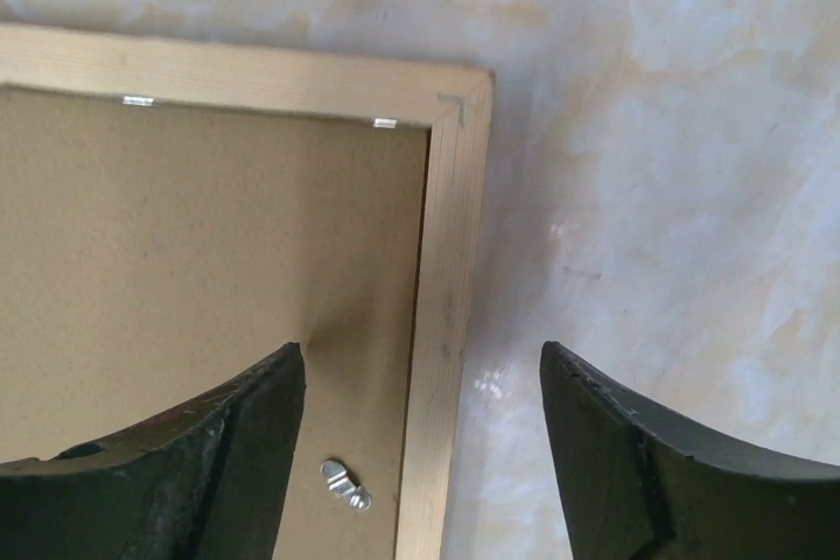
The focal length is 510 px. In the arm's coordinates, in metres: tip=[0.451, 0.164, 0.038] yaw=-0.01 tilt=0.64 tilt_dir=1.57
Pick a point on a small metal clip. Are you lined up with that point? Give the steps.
Small metal clip: pixel (351, 492)
Going straight down, the gripper lands at: (424, 341)
Offset right in the image ≈ -0.025 m
Offset up in the image ≈ -0.059 m
Image right, in the arm's axes = (cos(yaw), sin(yaw)) = (cos(-0.01), sin(-0.01)) = (1.000, -0.010)
Image up, in the arm's axes = (-sin(yaw), cos(yaw)) = (0.010, 1.000)
Move = offset right × image right + offset up × image up = -0.025 × (1.000, -0.010) + (-0.059) × (0.010, 1.000) = (-0.026, -0.059) m
Goal = tip + move = (0.451, 0.164) + (-0.026, -0.059) = (0.425, 0.105) m
Length of the move = √((-0.026)² + (-0.059)²) = 0.064 m
Lined up (within 0.02 m)? 0.064 ≥ 0.02, so no
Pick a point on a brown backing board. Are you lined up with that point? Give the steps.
Brown backing board: pixel (173, 238)
Going straight down, the gripper lands at: (424, 341)
Offset right in the image ≈ -0.077 m
Offset up in the image ≈ 0.031 m
Image right, in the arm's axes = (cos(yaw), sin(yaw)) = (cos(-0.01), sin(-0.01)) = (1.000, -0.010)
Image up, in the arm's axes = (-sin(yaw), cos(yaw)) = (0.010, 1.000)
Move = offset right × image right + offset up × image up = -0.077 × (1.000, -0.010) + 0.031 × (0.010, 1.000) = (-0.077, 0.032) m
Goal = tip + move = (0.451, 0.164) + (-0.077, 0.032) = (0.374, 0.196) m
Length of the move = √((-0.077)² + 0.032²) = 0.083 m
Lined up (within 0.02 m)? 0.083 ≥ 0.02, so no
